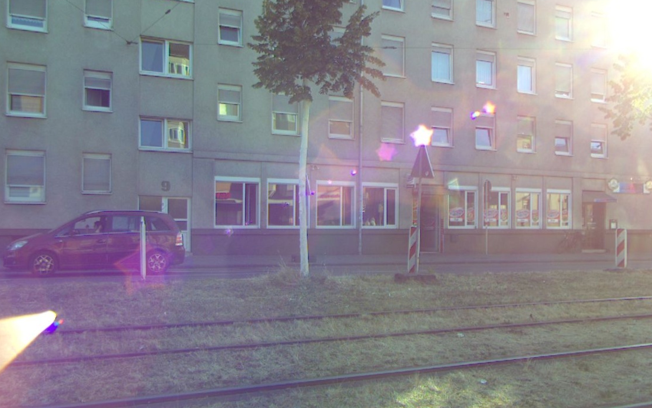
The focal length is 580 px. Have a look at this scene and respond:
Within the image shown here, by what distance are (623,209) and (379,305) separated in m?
27.1

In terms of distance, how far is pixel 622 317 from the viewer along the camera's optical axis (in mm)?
8970

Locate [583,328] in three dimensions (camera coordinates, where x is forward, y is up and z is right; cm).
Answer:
(785, -154, 329)

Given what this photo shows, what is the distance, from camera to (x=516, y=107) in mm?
28531

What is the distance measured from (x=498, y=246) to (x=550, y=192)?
17.8ft

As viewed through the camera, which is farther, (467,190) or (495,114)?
(467,190)

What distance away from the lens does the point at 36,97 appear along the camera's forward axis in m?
18.3

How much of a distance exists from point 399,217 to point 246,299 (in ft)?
54.6

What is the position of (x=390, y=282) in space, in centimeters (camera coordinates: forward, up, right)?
(1143, -147, 123)

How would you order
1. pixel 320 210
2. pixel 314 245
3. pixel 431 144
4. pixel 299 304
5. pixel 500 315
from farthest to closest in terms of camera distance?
1. pixel 320 210
2. pixel 431 144
3. pixel 314 245
4. pixel 299 304
5. pixel 500 315

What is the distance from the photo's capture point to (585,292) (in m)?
11.7

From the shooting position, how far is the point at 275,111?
25.1 meters

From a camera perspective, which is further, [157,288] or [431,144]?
[431,144]

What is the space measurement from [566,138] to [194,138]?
758 inches

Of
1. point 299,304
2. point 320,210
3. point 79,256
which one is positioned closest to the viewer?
point 299,304

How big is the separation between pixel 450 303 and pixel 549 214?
2211 centimetres

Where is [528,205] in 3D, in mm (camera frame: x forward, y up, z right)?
(29111, -86, 9662)

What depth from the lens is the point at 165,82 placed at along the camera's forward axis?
2031 cm

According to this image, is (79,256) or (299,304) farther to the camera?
(79,256)

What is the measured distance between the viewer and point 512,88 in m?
28.4

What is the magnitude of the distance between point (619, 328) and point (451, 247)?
18753 millimetres

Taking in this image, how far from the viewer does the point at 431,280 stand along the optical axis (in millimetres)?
12058

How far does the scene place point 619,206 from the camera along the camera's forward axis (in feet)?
105
